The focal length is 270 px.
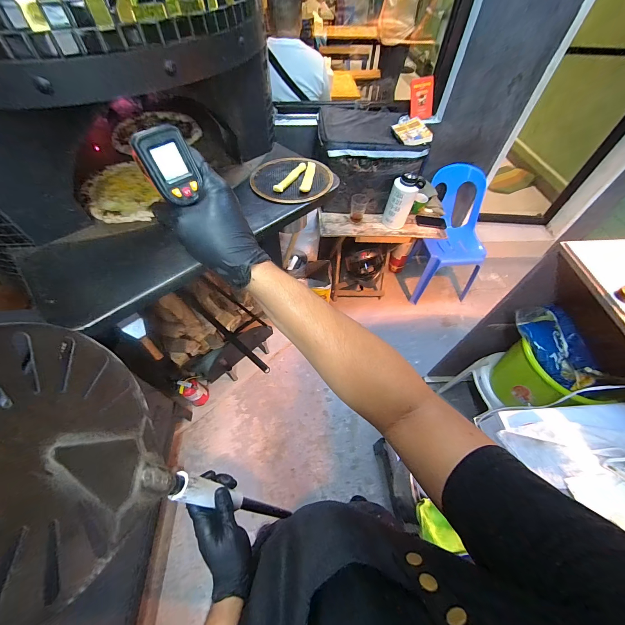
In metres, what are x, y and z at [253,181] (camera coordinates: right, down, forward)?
(-0.177, -0.392, 0.810)

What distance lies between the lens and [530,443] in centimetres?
69.1

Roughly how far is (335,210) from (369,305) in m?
0.850

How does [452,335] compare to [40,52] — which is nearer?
[40,52]

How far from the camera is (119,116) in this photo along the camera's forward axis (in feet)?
3.338

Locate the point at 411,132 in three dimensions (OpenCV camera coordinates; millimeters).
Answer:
(470, -854, 1290)

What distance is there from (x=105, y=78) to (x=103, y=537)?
0.598 m

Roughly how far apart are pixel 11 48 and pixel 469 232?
80.16 inches

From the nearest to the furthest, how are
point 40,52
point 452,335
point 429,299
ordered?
point 40,52 → point 452,335 → point 429,299

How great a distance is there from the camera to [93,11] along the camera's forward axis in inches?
14.33

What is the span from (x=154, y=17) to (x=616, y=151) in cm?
256.6

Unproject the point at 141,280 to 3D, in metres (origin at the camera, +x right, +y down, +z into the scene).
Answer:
(-0.422, -0.079, 0.669)

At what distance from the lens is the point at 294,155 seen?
3.162 feet

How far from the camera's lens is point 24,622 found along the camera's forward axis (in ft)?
0.607

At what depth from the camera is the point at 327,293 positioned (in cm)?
160.1

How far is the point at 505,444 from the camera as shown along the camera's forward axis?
2.448 ft

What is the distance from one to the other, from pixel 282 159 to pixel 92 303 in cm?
68.5

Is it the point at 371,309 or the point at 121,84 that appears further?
the point at 371,309

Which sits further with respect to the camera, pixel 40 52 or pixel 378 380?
pixel 40 52

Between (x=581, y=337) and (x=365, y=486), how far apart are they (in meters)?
1.108

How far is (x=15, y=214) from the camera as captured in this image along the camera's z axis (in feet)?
1.899

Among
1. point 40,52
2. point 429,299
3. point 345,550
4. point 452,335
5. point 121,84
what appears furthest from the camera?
point 429,299

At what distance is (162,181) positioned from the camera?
0.257 metres
